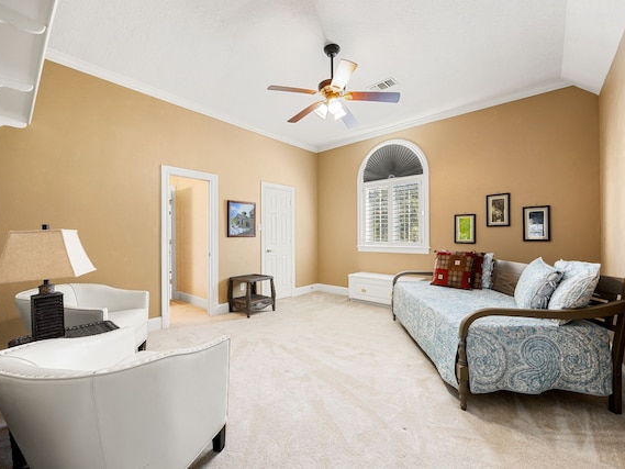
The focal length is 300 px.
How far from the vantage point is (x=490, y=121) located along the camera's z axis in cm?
409

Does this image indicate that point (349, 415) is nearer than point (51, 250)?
No

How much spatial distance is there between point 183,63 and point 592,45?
13.0 feet

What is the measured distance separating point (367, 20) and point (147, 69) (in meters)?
2.44

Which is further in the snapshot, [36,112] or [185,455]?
[36,112]

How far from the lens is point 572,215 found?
3.49 meters

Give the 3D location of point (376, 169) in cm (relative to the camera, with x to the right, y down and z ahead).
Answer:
(116, -117, 541)

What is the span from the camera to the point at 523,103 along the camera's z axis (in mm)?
3811

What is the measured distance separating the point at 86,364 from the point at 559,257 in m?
4.61

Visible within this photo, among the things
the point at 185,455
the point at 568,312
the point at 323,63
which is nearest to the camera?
the point at 185,455

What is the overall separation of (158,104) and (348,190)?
3375 millimetres

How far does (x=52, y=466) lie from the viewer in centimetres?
113

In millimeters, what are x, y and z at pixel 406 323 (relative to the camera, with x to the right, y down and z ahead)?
(1083, 1018, 3409)

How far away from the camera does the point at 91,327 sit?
2042mm

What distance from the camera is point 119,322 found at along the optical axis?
8.40ft

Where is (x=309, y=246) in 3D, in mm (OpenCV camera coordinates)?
(-61, 250, 6139)

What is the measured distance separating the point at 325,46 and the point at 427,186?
106 inches

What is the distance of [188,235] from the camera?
5430 mm

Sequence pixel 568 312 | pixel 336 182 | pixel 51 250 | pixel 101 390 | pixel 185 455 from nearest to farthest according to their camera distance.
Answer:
pixel 101 390
pixel 185 455
pixel 51 250
pixel 568 312
pixel 336 182

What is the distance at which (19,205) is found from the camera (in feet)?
9.51

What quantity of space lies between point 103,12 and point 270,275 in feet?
13.0

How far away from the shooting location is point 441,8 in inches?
94.8

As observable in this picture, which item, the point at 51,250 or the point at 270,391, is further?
the point at 270,391
